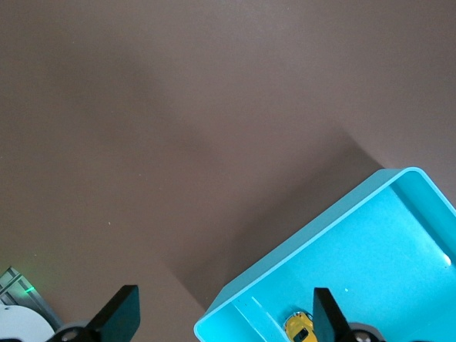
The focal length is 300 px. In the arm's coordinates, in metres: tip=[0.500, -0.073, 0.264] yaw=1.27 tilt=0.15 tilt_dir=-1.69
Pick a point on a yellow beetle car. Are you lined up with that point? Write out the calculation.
Yellow beetle car: at (298, 326)
Going straight down, the gripper lands at: (267, 200)
Gap right in the image ≈ 0.046 m
Gap up in the image ≈ -0.181 m
Image right, in the arm's axes = (cos(yaw), sin(yaw)) = (cos(1.27), sin(1.27)) = (0.296, 0.955)
Image up, in the arm's axes = (-sin(yaw), cos(yaw)) = (-0.955, 0.296)
Move = gap right · image right + gap up · image up = 0.046 · (0.296, 0.955) + (-0.181) · (-0.955, 0.296) = (0.186, -0.010) m
Target = tip + move = (0.500, -0.073) + (0.186, -0.010) = (0.686, -0.083) m
Distance to move = √(0.186² + (-0.010)²) = 0.186 m
Lined up (within 0.02 m)? 0.186 ≥ 0.02, so no
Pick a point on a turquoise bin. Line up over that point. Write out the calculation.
Turquoise bin: at (404, 267)
Going straight down, the gripper lands at: (267, 200)
Gap right in the image ≈ 0.191 m
Gap up in the image ≈ -0.093 m
Image right, in the arm's axes = (cos(yaw), sin(yaw)) = (cos(1.27), sin(1.27)) = (0.296, 0.955)
Image up, in the arm's axes = (-sin(yaw), cos(yaw)) = (-0.955, 0.296)
Move = gap right · image right + gap up · image up = 0.191 · (0.296, 0.955) + (-0.093) · (-0.955, 0.296) = (0.145, 0.155) m
Target = tip + move = (0.500, -0.073) + (0.145, 0.155) = (0.645, 0.082) m
Distance to move = √(0.145² + 0.155²) = 0.212 m
Lined up already (within 0.02 m)? 0.212 ≥ 0.02, so no
